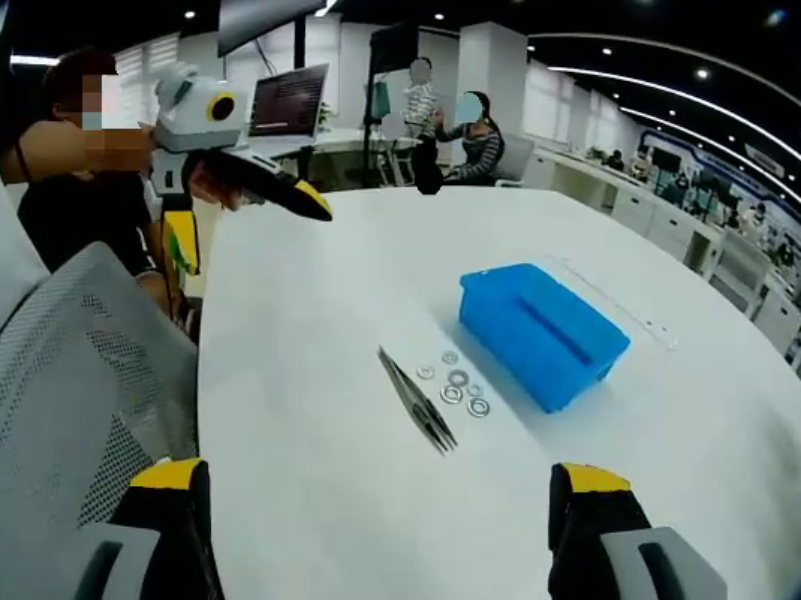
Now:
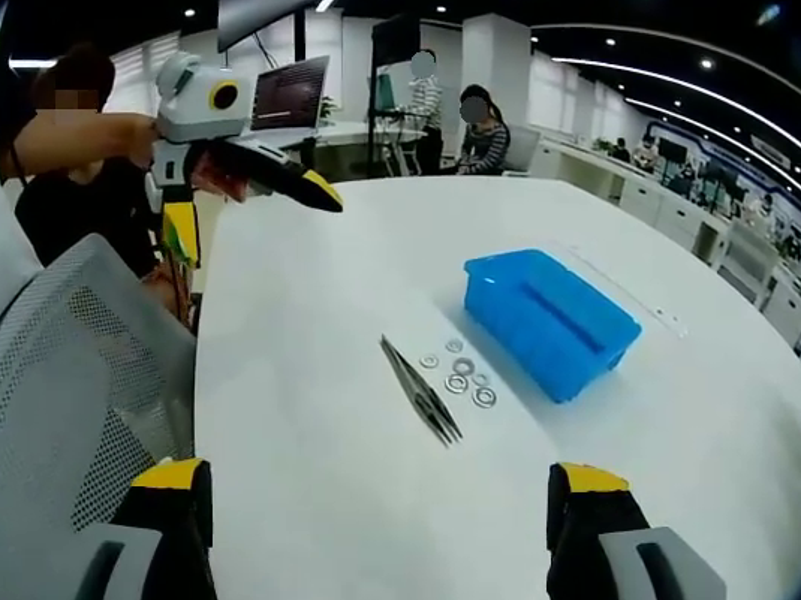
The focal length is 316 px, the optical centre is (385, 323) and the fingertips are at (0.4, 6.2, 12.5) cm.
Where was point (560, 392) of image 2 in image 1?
[551, 402]
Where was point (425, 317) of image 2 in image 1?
[421, 329]
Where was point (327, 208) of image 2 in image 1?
[318, 218]
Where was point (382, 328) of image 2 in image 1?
[379, 339]
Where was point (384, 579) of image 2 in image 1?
[381, 583]
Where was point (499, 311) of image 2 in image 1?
[493, 324]
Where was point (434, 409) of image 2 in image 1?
[430, 418]
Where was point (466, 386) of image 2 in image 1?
[461, 397]
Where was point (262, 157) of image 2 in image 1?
[256, 167]
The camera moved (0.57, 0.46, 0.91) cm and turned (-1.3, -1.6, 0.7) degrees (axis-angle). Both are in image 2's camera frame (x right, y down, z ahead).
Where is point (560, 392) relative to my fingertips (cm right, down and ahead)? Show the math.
In image 1: (551, 402)
Lens distortion: too large to triangulate
Depth by eye ≈ 22.9 cm
Right of the camera ≈ 14.5 cm
Down from the camera ≈ 5.7 cm
Offset = (right, down, depth) - fingertips = (14.5, 5.7, 22.9) - (0.4, 6.2, 12.5) = (14.1, -0.5, 10.4) cm
Between the fingers? no
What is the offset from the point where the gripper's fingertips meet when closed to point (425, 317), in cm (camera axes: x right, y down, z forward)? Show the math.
In image 1: (421, 329)
Lens distortion: small
Corrected for the turn = (421, 329) rotated by (1.3, 1.6, -0.7) degrees = (430, 321)
Shift in x = 430 - 425 = 5 px, too small to triangulate
Depth by eye ≈ 32.5 cm
Right of the camera = (x - centre x) * depth / focal length = (425 - 385) * 32.5 / 316 = 4.1 cm
Down from the camera = (y - centre y) * depth / focal length = (317 - 323) * 32.5 / 316 = -0.6 cm
Offset = (right, down, depth) - fingertips = (4.1, -0.6, 32.5) - (0.4, 6.2, 12.5) = (3.7, -6.8, 20.0) cm
Between the fingers? no
